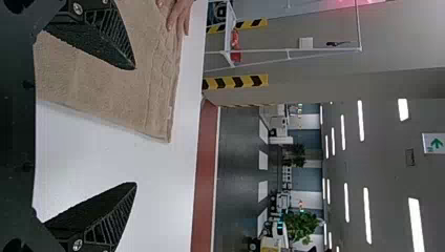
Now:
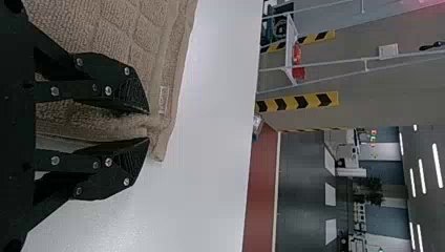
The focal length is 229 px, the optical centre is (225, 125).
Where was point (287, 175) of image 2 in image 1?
[225, 145]
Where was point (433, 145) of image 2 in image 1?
[341, 116]
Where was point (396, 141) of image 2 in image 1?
[317, 112]
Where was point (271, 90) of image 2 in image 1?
[212, 70]
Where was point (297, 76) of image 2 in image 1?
[234, 59]
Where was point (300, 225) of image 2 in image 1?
[237, 187]
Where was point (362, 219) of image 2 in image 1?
[289, 180]
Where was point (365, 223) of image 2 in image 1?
[291, 182]
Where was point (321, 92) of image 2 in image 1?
[254, 74]
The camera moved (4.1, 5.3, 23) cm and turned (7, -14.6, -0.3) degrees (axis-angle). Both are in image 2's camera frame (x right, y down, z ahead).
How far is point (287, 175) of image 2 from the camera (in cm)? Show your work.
Match in image 1: (225, 145)
Lens distortion: small
Without the rotation = (225, 145) rotated by (-7, 14.6, 0.3) degrees = (285, 175)
Parallax in x = 285 - 287 = -2 px, too small to triangulate
Depth ~ 320.7 cm
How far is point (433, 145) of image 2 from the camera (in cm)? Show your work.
Match in image 1: (341, 116)
Lens distortion: small
Without the rotation = (341, 116) rotated by (-7, 14.6, 0.3) degrees = (428, 146)
Parallax in x = 428 - 433 = -5 px, too small to triangulate
Depth ~ 674.2 cm
